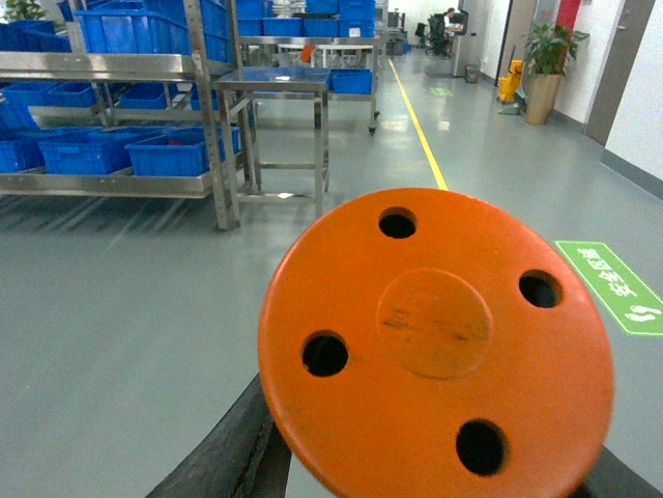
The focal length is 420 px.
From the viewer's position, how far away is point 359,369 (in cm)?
7.8

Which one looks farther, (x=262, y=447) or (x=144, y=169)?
(x=144, y=169)

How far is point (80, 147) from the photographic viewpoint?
205.0 centimetres

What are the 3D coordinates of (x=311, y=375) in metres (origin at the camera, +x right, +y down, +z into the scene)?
(-0.005, 0.022, 0.078)

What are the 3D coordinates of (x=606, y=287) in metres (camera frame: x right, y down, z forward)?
(1.231, 0.135, 1.917)

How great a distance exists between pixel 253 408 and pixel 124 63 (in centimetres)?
209.3

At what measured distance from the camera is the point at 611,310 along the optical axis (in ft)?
5.82

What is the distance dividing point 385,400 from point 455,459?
15 millimetres

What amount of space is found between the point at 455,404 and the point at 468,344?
1.1 centimetres

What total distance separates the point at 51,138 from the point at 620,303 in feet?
9.84

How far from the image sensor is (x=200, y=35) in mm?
1831

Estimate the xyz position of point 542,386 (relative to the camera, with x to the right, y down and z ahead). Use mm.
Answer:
(37, 23, 75)

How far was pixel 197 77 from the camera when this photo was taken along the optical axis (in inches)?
74.86

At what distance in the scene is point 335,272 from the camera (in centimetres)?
8.6

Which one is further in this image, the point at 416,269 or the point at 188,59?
the point at 188,59

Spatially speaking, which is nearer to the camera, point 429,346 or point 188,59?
point 429,346

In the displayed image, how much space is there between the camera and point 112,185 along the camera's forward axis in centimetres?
206.9

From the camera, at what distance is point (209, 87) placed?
193.2 cm

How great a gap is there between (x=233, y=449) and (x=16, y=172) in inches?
103.91

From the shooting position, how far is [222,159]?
2.43 meters

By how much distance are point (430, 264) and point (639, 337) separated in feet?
6.36
